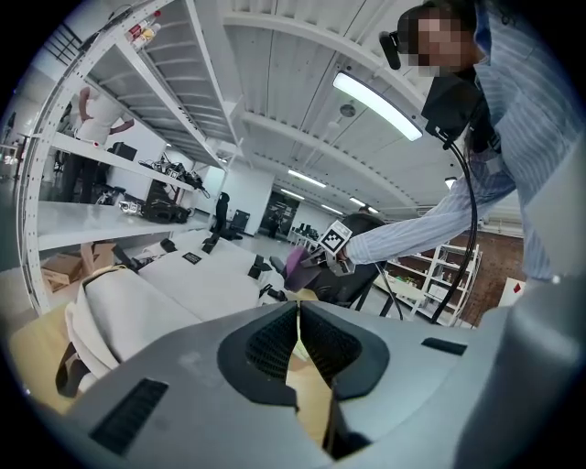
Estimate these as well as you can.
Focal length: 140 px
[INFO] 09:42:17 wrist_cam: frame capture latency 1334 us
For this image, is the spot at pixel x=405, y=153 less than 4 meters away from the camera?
Yep
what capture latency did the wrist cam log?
It logged a frame capture latency of 1334 us.
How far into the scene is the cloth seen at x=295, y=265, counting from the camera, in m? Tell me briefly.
0.49 meters from the camera.
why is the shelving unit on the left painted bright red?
It isn't red, the shelving on the left is white.
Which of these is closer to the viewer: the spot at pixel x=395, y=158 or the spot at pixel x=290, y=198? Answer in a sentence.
I'd say the spot at pixel x=395, y=158.
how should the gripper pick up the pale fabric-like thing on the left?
Pinch an edge gently
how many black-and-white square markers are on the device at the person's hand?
There is one visible.
